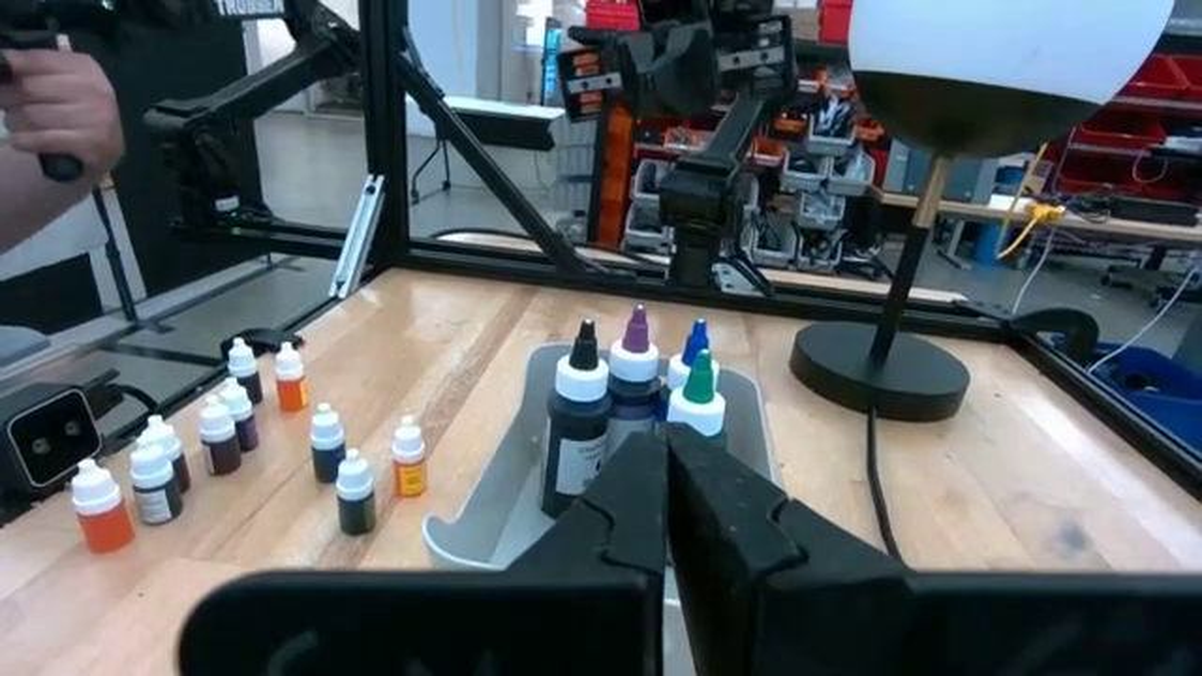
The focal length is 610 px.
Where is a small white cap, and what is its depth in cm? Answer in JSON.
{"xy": [352, 485], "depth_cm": 32.0}
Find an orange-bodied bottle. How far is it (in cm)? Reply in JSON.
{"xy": [102, 513], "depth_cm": 29.7}
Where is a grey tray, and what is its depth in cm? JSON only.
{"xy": [477, 543], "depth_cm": 29.4}
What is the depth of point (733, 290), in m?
0.704
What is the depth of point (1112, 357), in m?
2.317
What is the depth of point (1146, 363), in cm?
232.8
